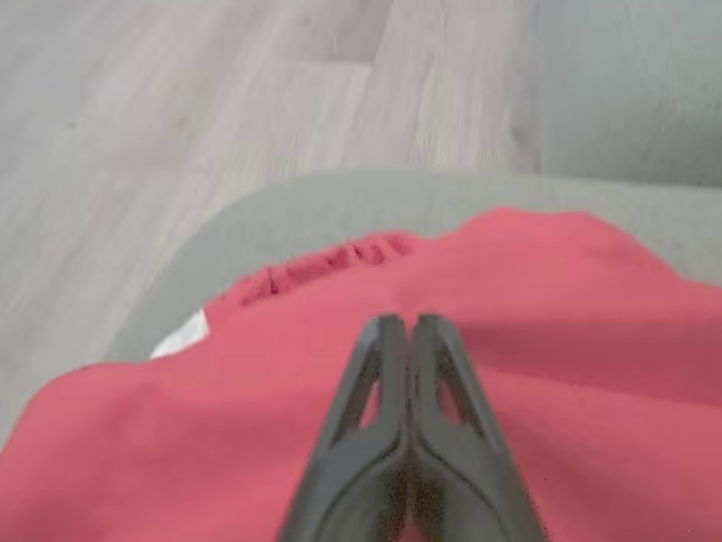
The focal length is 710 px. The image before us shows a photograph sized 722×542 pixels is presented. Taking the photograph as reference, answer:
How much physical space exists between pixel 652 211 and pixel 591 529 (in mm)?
225

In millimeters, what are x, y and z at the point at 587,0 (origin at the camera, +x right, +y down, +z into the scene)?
(200, -239, 611)

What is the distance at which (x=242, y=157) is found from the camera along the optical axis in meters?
0.996

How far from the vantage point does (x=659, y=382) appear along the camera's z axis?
0.168m

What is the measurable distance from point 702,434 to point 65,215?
923 millimetres

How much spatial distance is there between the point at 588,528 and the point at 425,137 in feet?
2.975

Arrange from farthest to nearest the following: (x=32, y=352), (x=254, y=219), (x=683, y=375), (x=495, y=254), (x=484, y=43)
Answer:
(x=484, y=43) → (x=32, y=352) → (x=254, y=219) → (x=495, y=254) → (x=683, y=375)

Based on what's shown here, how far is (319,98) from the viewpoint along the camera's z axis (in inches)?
42.96

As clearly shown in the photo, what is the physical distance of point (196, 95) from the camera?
1.120 metres

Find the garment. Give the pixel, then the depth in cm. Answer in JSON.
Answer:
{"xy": [709, 449], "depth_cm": 13.3}

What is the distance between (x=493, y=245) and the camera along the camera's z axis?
0.736ft

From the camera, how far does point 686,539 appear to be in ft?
0.398

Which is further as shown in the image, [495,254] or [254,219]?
[254,219]

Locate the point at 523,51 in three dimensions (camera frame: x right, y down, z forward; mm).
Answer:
(270, -365, 1156)

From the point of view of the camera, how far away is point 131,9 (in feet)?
4.428

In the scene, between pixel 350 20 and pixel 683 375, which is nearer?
pixel 683 375

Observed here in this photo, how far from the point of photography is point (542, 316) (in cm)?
17.3

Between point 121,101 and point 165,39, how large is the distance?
200 mm
